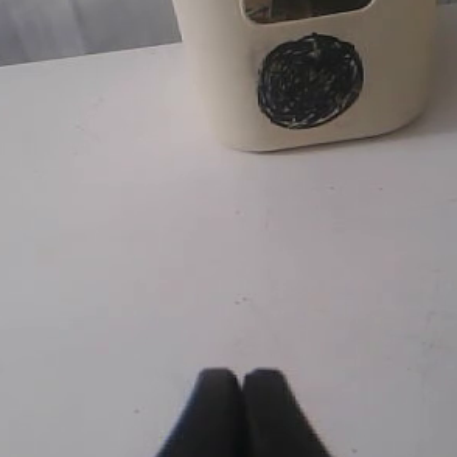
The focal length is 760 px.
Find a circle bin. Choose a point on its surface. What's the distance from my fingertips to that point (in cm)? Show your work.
Where the fingertips would meet: pixel (242, 424), depth ≈ 12.0 cm
Circle bin: pixel (306, 28), depth ≈ 45.0 cm
Forward = object depth - fingertip depth = 45.0 - 12.0 = 33.0 cm
Right of the fingertips ≈ 4.3 cm
Down from the fingertips ≈ -14.5 cm
Straight-line distance = √(forward² + right² + down²) = √(33.0² + 4.3² + (-14.5)²) = 36.3 cm
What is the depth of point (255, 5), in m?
0.449
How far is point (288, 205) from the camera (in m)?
0.462
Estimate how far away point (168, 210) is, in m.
0.476
